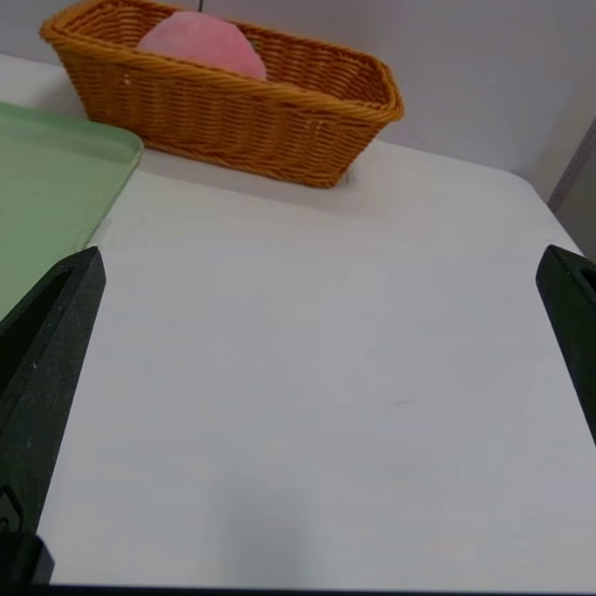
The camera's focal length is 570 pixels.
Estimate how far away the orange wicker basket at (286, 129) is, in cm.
44.2
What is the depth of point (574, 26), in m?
0.570
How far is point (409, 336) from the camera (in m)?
0.356
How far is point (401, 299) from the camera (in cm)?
38.8
